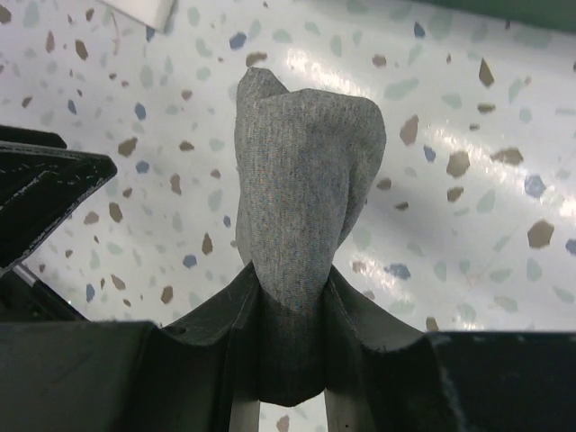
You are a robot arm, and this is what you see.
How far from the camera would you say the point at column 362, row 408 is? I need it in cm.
6.1 cm

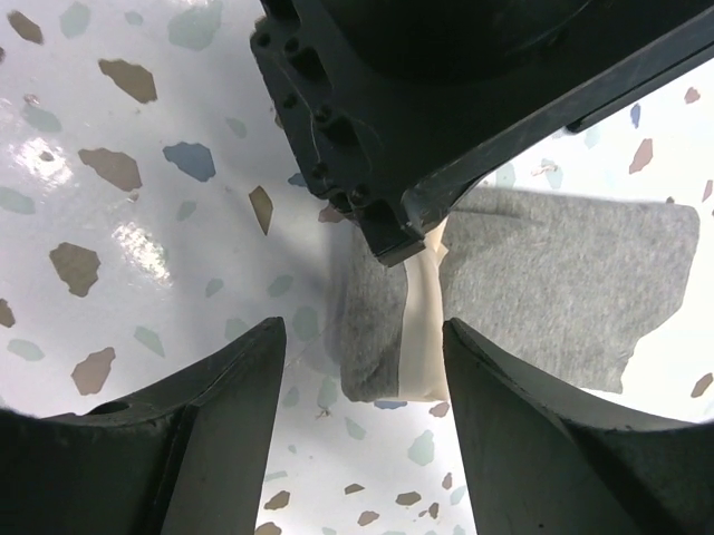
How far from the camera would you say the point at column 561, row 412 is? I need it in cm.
7.2 cm

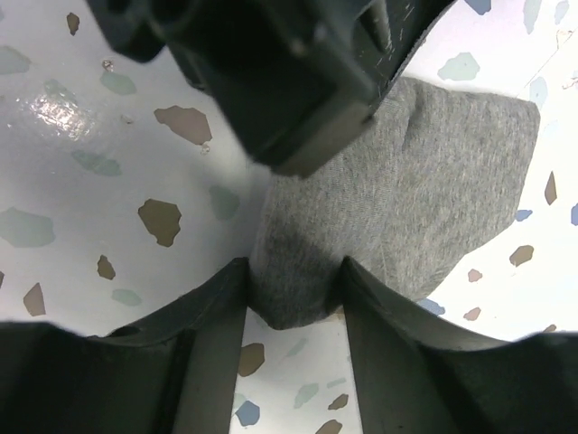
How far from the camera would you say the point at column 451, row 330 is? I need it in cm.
7.6 cm

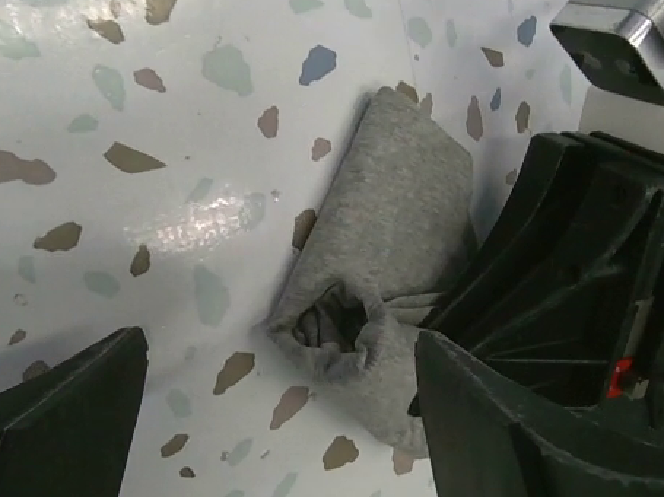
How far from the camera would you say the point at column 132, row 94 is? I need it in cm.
16.6 cm

